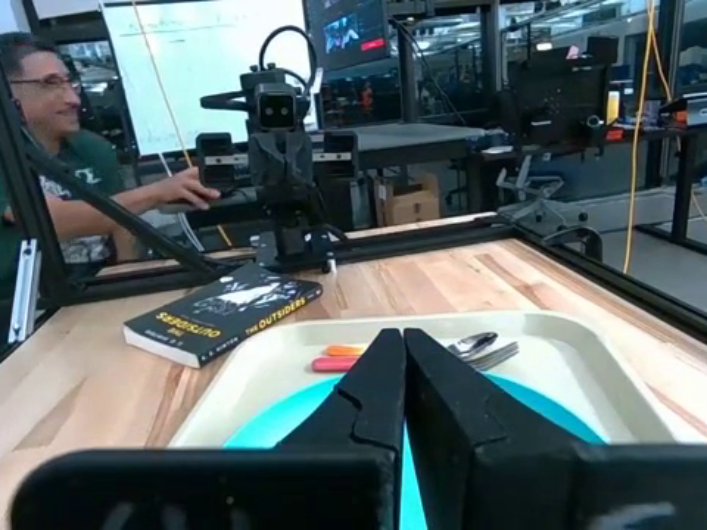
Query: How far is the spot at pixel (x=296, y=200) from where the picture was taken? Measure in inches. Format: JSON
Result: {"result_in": 28.4}
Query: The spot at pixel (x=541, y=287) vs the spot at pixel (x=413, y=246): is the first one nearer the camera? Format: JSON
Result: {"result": true}
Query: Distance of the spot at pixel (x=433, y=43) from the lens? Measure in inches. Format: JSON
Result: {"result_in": 137.9}
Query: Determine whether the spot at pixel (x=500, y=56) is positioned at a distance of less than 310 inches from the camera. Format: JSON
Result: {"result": true}
